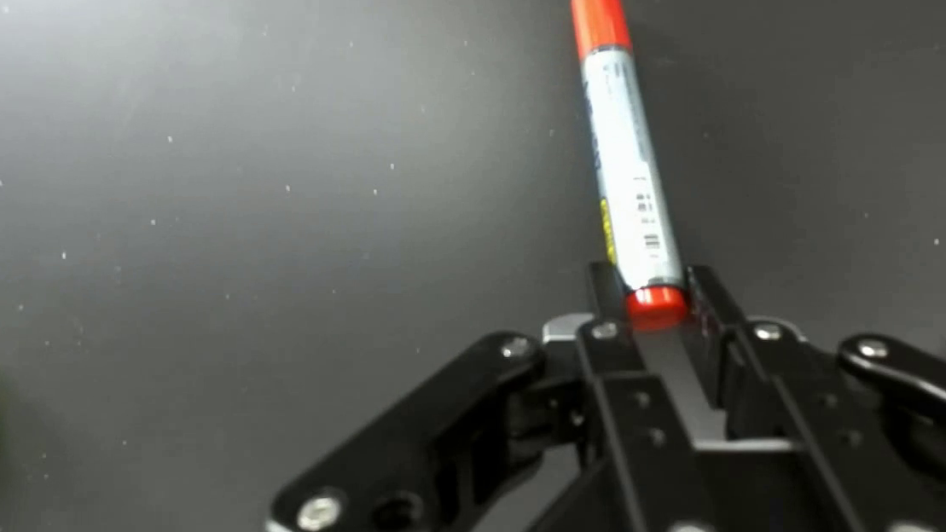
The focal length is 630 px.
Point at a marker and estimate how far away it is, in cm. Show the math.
Location: (632, 155)
Endpoints: (594, 154), (651, 141)
Apparent size = sqrt((651 - 594)^2 + (154 - 141)^2) = 58 px
True size: about 1.7 cm
Depth = focal length * true size / apparent size = 630 * 1.7 / 58 = 18.5 cm
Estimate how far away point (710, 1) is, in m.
0.234
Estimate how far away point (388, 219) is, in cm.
22.7
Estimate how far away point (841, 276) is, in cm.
22.2
